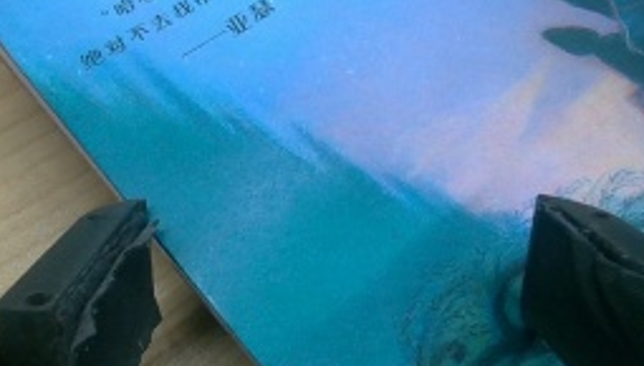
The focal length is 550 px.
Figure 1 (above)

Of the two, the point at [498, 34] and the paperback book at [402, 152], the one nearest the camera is the paperback book at [402, 152].
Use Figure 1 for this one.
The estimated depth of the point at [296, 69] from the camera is 11.0 centimetres.
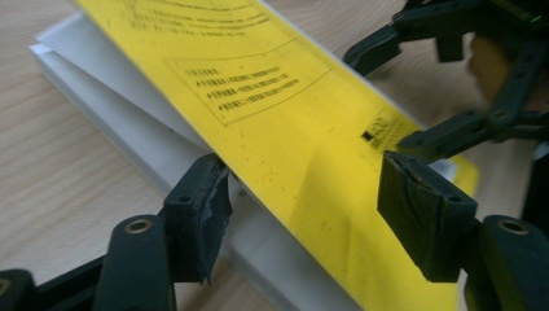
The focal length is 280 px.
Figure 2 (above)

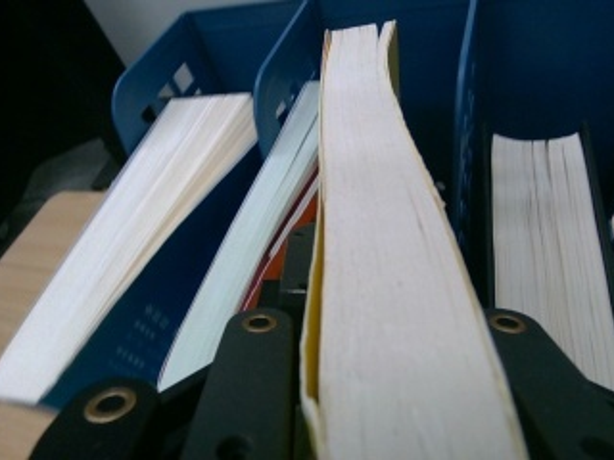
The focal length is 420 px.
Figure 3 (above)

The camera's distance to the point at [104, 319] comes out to 15.7 centimetres.
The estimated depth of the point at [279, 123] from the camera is 19.6 centimetres.
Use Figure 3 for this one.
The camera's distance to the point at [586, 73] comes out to 19.9 centimetres.
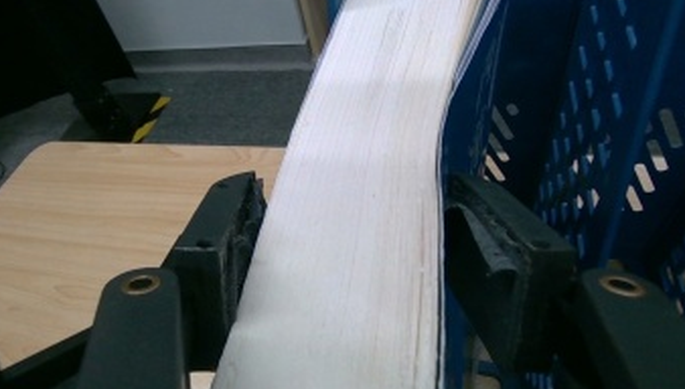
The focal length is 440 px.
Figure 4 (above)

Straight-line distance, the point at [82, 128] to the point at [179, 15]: 53.7 centimetres.
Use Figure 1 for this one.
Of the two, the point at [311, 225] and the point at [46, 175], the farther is the point at [46, 175].
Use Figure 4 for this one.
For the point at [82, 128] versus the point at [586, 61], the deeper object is the point at [82, 128].
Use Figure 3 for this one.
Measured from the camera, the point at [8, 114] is 144.5 centimetres away.
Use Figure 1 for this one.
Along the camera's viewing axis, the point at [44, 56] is 9.8 centimetres out.
